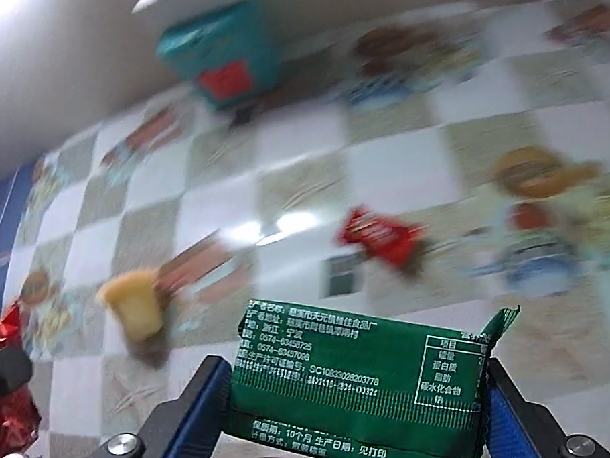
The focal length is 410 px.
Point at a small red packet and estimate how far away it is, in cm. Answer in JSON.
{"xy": [380, 238], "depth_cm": 22.6}
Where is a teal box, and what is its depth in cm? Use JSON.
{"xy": [223, 50], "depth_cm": 27.3}
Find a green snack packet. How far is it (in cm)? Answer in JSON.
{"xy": [367, 383], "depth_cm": 10.1}
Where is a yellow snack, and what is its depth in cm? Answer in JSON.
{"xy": [136, 310], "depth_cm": 23.5}
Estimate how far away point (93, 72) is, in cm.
33.9
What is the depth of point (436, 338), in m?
0.103
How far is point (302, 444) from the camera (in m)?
0.097
